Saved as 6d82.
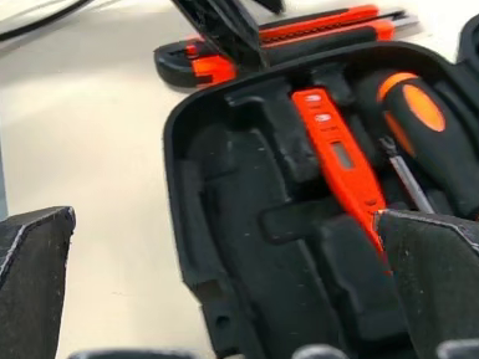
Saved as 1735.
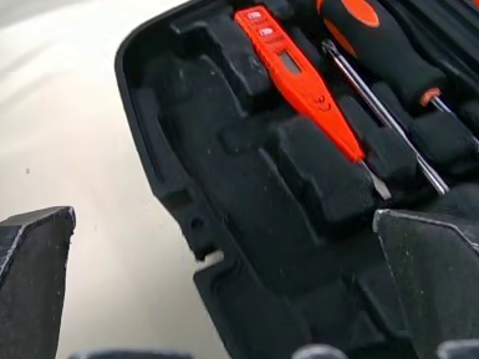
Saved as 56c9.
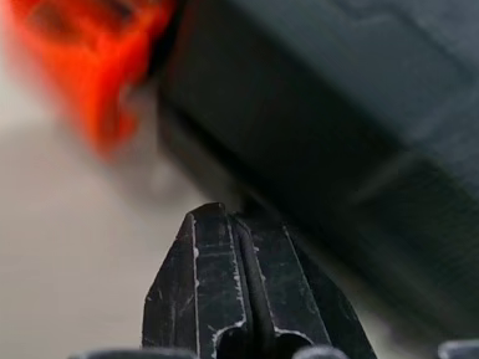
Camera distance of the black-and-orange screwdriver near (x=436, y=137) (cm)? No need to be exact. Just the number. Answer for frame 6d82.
22
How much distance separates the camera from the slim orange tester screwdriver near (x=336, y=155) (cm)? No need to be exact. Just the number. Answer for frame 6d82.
22
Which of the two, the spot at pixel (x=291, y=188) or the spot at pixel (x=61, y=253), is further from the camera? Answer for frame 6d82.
spot at pixel (x=291, y=188)
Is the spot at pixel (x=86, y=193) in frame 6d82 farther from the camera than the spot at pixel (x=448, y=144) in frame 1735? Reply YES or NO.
YES.
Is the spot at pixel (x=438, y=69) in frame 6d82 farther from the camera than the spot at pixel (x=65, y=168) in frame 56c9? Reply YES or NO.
YES.
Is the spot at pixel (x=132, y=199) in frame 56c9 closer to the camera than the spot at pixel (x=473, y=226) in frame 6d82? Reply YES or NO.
NO.
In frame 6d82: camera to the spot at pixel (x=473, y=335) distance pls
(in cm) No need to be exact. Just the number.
7
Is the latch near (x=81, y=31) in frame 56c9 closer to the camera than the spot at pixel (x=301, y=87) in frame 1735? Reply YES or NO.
YES.
